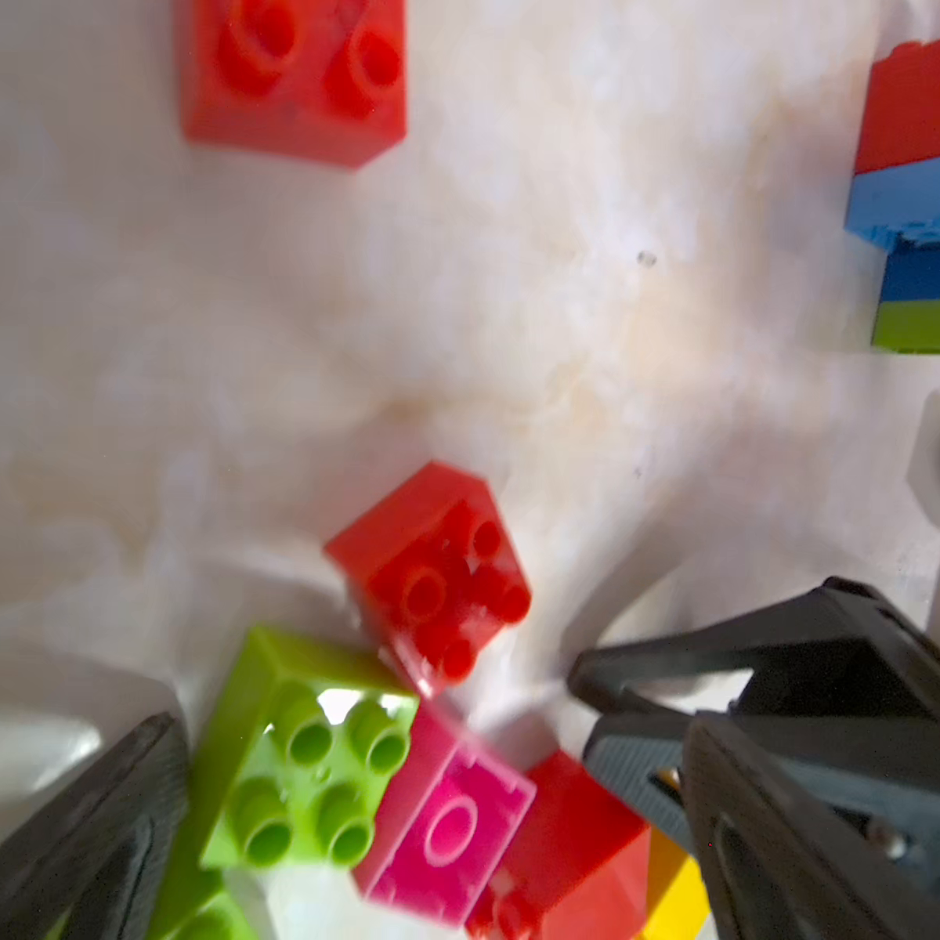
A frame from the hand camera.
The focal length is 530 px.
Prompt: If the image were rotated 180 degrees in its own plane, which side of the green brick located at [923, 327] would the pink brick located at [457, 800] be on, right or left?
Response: Right.

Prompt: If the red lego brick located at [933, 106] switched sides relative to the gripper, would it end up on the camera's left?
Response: Yes.

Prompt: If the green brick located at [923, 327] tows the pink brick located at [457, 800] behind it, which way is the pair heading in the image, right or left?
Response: Right.

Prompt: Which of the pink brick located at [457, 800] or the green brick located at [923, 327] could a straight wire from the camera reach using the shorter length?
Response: The pink brick.

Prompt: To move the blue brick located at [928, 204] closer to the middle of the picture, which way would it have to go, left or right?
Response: Left.

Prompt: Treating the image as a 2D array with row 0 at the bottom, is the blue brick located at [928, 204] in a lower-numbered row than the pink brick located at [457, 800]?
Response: No.

